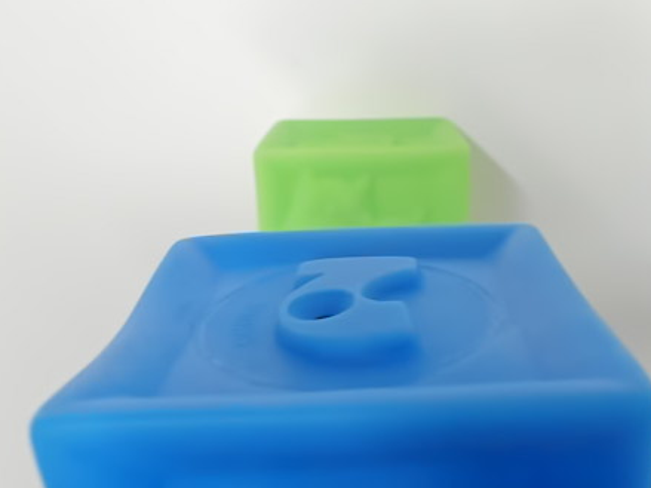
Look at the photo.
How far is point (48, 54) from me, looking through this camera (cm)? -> Roughly 23.8 cm.
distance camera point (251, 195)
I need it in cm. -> Roughly 24.6 cm.
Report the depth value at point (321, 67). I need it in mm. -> Roughly 234 mm.
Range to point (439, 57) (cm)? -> Roughly 23.1 cm.
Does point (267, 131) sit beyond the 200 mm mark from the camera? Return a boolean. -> True
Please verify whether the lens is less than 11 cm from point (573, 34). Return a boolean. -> False
